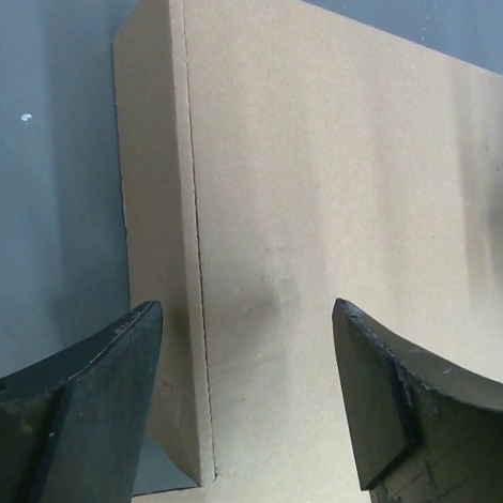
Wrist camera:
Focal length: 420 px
tool tip to the cardboard at (315, 159):
3 inches
